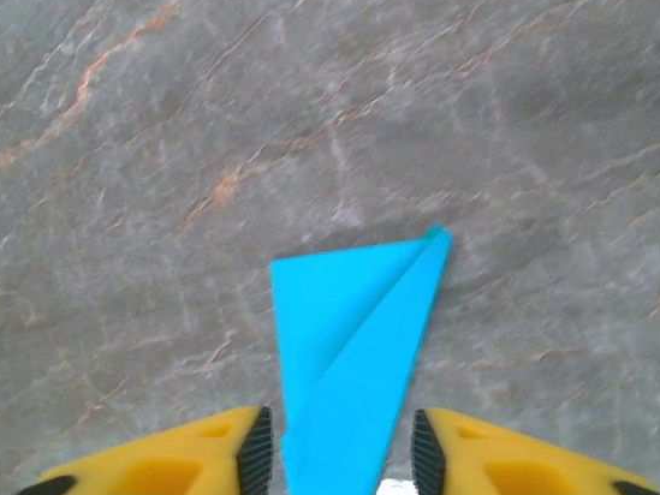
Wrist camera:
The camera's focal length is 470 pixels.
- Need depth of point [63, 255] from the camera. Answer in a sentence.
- The scene depth at point [63, 255] is 27.7 cm.
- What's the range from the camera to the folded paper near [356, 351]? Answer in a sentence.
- Relative to the camera, the folded paper near [356, 351] sits at a depth of 20.4 cm.
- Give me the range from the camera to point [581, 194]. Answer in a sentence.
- From the lens, point [581, 194] is about 17.5 cm away.
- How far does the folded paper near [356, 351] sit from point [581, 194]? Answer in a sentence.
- The vector from point [581, 194] to the folded paper near [356, 351] has a length of 11.0 cm.
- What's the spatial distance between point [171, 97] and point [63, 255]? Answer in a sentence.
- Taking depth into account, point [171, 97] and point [63, 255] are 11.4 cm apart.
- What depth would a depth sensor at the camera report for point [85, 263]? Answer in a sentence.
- The z-distance from the camera to point [85, 263] is 27.0 cm.
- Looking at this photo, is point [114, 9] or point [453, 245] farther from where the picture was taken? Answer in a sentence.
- Of point [114, 9] and point [453, 245], the one sitting further away is point [114, 9].
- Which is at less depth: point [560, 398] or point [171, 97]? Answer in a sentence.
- Between point [560, 398] and point [171, 97], the one more in the foreground is point [560, 398].
